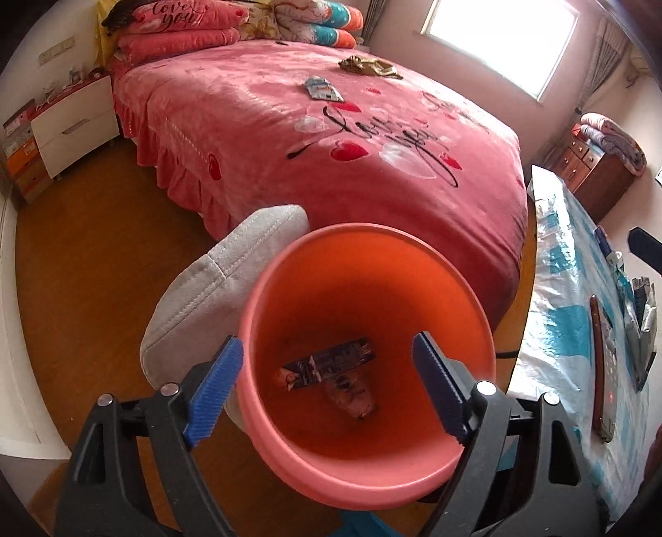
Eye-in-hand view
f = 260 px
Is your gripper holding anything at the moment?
No, the jaws are open with nothing held between them.

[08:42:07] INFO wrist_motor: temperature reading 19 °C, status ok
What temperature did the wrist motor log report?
19 °C

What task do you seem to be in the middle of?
Putting litter into a bin

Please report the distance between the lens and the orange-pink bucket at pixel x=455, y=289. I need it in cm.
about 21.8 centimetres

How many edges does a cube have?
A cube has twelve edges.

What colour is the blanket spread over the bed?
Pink

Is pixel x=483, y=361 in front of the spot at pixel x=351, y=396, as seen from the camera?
yes

